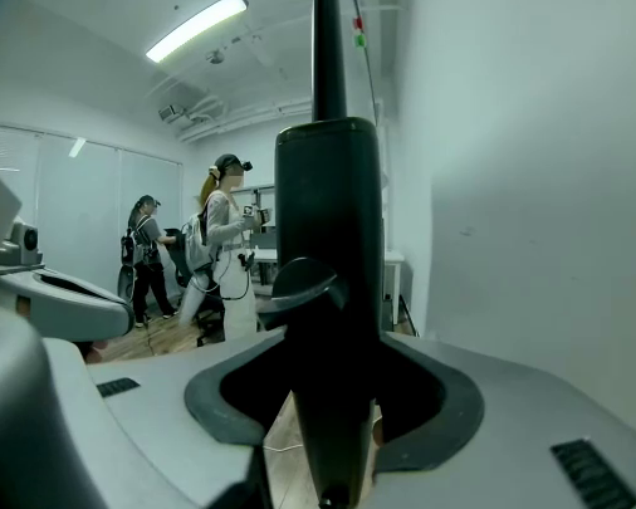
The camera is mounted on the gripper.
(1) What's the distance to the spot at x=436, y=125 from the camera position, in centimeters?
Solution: 94.4 cm
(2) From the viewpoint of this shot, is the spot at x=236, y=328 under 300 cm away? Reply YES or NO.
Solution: YES
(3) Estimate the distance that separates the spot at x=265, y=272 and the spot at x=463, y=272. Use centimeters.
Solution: 310.2 cm
